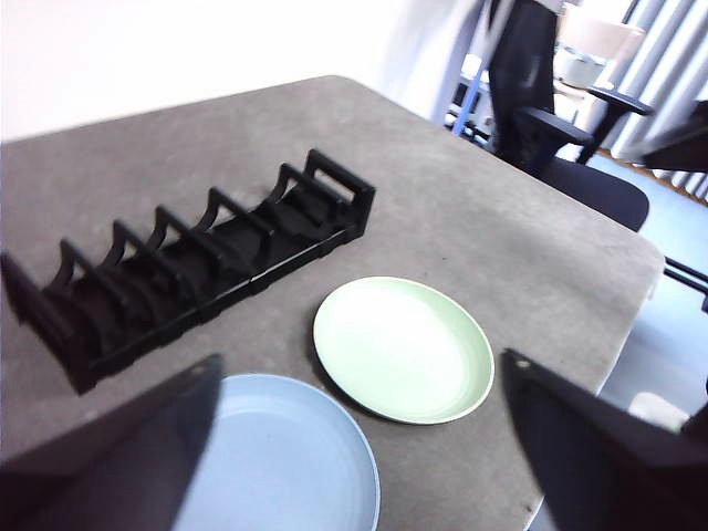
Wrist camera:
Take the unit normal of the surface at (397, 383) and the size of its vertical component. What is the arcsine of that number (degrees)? 89
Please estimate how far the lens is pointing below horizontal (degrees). 40
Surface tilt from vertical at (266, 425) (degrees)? 87
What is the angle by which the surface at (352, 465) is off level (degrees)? 34
